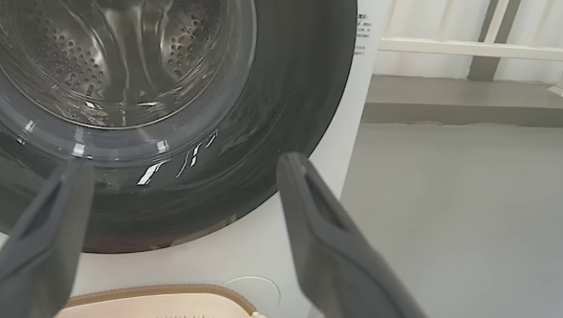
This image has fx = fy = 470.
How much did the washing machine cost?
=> Can't tell from the photo.
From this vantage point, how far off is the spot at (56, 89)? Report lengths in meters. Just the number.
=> 0.49
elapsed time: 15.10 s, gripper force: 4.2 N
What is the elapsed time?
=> The elapsed time is 15.10 s.
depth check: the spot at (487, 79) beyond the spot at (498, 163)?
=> yes
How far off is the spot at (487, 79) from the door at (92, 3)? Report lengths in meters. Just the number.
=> 1.67
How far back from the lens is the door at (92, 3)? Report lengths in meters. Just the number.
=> 0.45
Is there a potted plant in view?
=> No, there is no potted plant in view.
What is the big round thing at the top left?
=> It is the round door of a front-loading washing machine.
